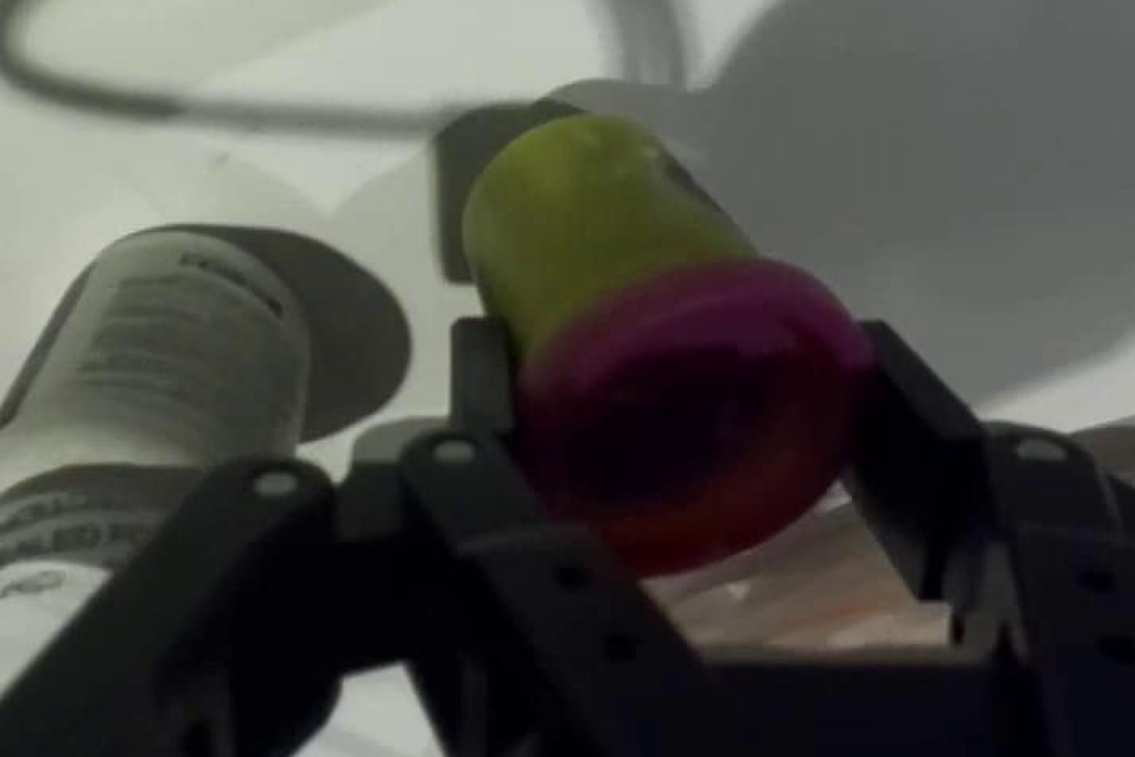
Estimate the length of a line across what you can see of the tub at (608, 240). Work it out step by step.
Real size: about 7.0 cm
Edges: (466, 201), (812, 503)
Size in the image = sqrt((812 - 466)^2 + (503 - 201)^2) = 459 px
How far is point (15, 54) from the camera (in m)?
0.195
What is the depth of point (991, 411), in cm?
23.2
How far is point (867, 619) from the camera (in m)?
0.225
